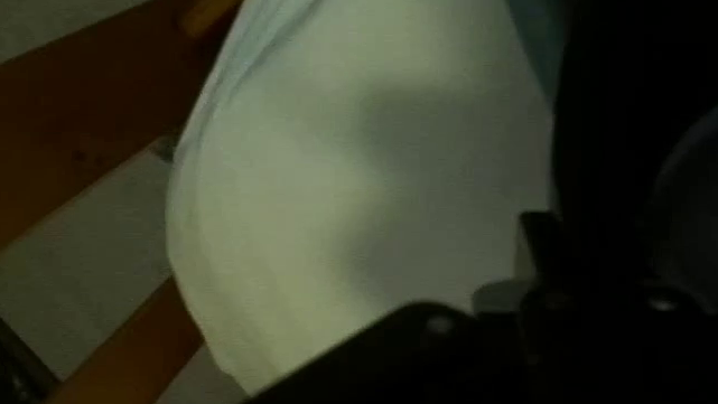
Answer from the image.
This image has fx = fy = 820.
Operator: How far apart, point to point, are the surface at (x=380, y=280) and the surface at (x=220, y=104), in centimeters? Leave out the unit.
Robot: 9.9
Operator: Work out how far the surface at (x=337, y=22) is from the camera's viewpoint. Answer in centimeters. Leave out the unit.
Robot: 30.5
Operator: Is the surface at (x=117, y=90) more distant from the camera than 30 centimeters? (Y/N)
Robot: Y.
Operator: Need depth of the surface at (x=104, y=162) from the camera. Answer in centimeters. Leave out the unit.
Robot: 45.4
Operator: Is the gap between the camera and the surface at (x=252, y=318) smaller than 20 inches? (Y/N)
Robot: Y.
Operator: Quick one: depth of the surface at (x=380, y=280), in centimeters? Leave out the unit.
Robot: 31.9
